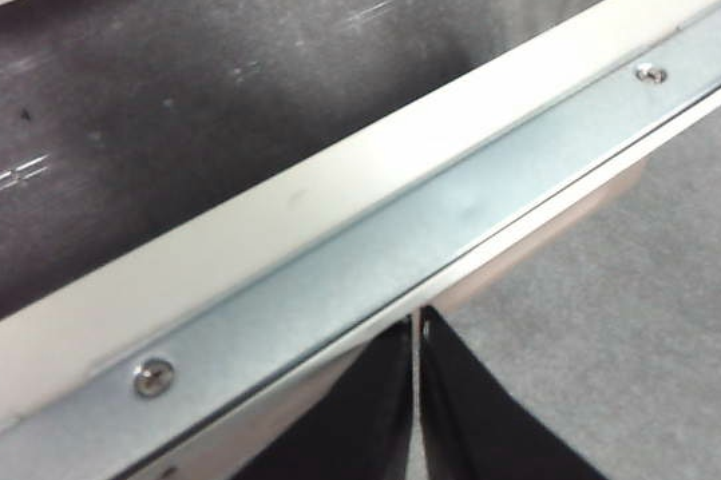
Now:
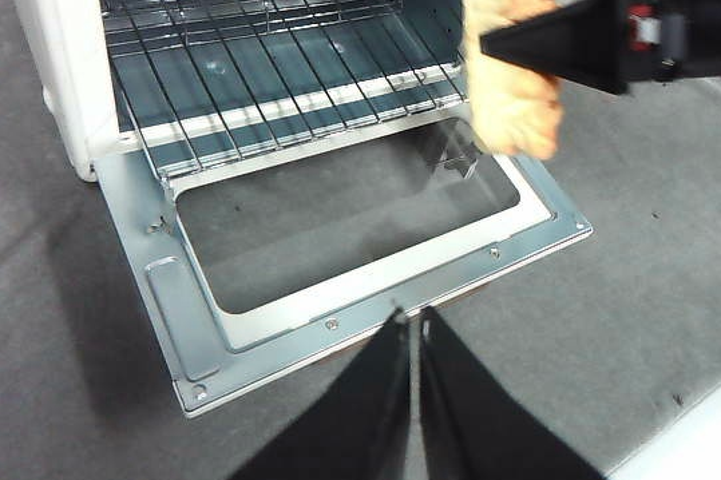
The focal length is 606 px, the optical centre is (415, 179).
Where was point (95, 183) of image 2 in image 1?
out of view
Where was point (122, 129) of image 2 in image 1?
out of view
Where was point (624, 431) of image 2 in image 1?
out of view
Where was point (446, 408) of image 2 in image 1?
on the gripper
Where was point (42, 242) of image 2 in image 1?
out of view
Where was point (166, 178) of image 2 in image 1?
out of view
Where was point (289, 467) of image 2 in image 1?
on the gripper
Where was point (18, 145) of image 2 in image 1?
out of view
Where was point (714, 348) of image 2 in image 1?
out of view
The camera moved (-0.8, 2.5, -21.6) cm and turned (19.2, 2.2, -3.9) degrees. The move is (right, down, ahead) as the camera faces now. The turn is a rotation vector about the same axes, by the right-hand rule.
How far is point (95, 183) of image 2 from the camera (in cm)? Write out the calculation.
In image 1: out of view, so can't triangulate
Depth by eye: about 39.2 cm
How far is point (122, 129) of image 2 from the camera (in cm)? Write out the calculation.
In image 1: out of view, so can't triangulate
Depth by eye: about 35.6 cm
